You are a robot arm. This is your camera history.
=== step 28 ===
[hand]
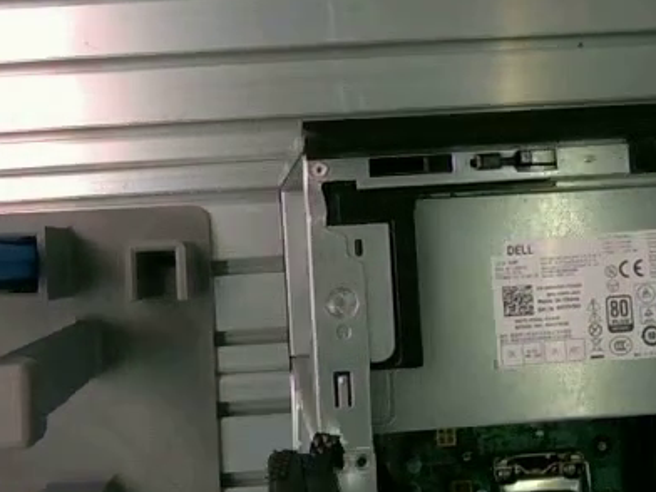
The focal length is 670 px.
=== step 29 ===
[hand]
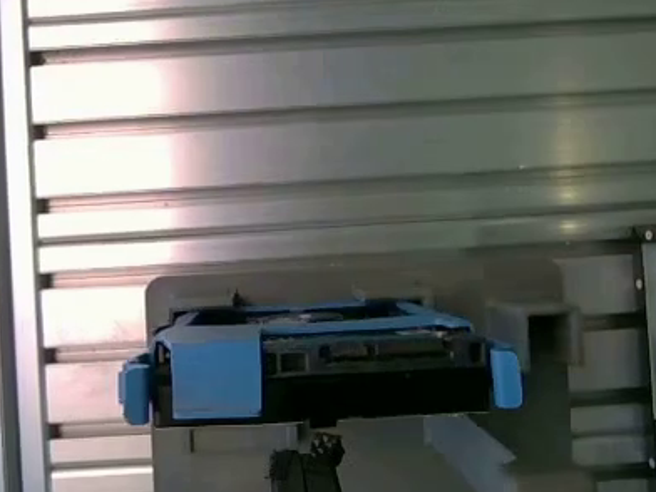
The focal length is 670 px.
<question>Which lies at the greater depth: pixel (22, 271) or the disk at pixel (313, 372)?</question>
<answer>pixel (22, 271)</answer>
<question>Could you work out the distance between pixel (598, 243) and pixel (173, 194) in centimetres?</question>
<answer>22.7</answer>
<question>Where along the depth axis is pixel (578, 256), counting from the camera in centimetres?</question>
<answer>36.6</answer>
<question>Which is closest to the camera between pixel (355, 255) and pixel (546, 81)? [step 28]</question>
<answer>pixel (355, 255)</answer>
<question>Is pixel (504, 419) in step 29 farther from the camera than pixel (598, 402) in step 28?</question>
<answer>yes</answer>
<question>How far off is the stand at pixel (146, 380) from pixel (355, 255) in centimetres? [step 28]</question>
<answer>20.0</answer>
